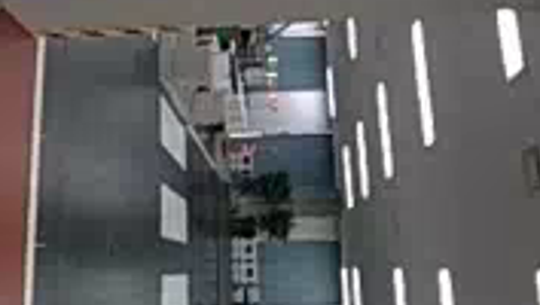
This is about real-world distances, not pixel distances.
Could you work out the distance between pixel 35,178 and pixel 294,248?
1105.6 cm.
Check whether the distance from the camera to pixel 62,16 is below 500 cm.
Yes.
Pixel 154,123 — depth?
650.9 cm.
